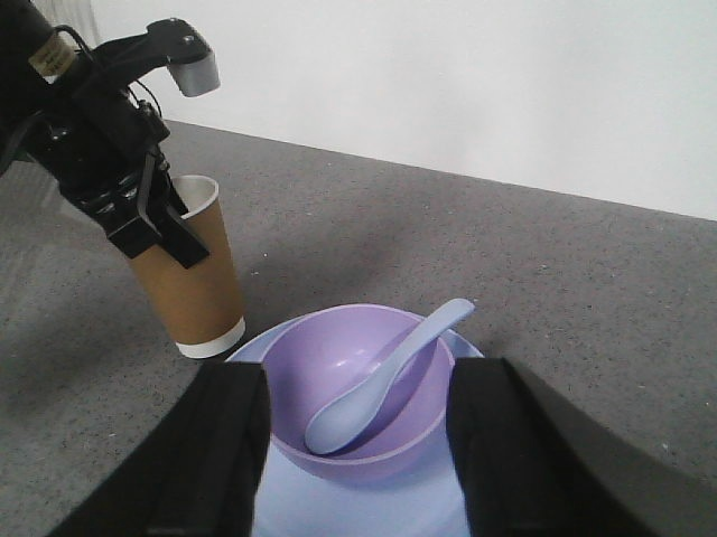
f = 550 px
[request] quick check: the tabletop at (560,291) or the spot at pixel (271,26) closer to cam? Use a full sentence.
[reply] Between the tabletop at (560,291) and the spot at pixel (271,26), the lens is nearest to the tabletop at (560,291).
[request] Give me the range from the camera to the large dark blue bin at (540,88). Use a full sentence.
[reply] I don't see the large dark blue bin anywhere in the frame.
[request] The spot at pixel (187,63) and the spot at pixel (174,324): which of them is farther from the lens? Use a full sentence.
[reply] Comparing the spot at pixel (187,63) with the spot at pixel (174,324), the object at greater depth is the spot at pixel (174,324).
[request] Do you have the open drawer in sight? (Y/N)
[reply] N
